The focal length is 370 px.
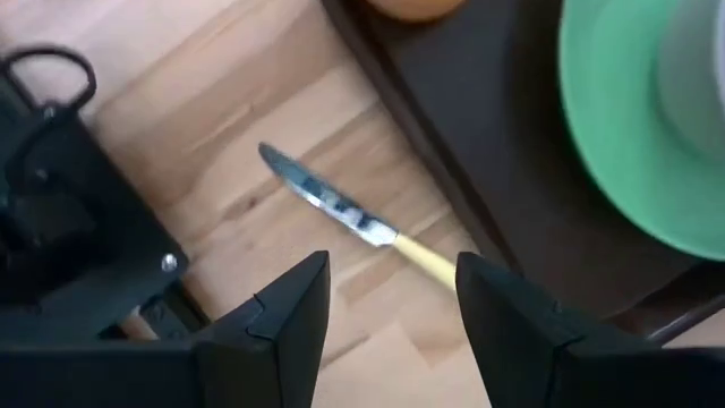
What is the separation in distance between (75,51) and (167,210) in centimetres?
11.1

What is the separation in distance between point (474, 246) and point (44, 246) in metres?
0.245

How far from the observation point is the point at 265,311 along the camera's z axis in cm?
6.9

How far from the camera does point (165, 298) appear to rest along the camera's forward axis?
228 millimetres

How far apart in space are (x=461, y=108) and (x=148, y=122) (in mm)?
202

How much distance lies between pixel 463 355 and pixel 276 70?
0.233 m

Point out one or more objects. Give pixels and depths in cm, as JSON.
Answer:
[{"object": "knife", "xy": [339, 212], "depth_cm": 24.4}, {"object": "yellow handle", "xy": [425, 260], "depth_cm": 24.8}]

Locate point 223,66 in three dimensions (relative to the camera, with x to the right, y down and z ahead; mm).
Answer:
(-89, -89, 230)

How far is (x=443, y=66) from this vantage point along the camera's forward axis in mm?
232

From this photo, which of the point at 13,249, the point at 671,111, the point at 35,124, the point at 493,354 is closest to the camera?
the point at 493,354

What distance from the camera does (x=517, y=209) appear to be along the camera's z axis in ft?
0.813

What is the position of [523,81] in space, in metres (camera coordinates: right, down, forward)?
(0.103, -0.082, 0.236)

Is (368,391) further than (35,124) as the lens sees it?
Yes

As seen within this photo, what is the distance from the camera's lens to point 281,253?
24.8 cm

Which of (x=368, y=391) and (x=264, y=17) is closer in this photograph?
(x=264, y=17)

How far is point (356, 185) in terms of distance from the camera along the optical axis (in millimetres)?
244

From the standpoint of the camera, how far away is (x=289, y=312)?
0.069m

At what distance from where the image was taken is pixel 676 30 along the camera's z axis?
0.209 m
